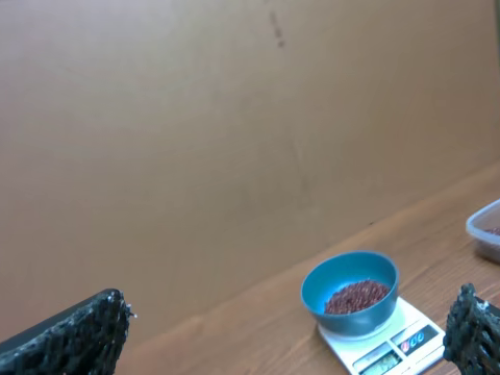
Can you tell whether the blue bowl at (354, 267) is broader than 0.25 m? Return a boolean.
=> False
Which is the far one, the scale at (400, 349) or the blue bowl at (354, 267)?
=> The blue bowl.
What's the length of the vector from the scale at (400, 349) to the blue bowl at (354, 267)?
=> ~169 mm.
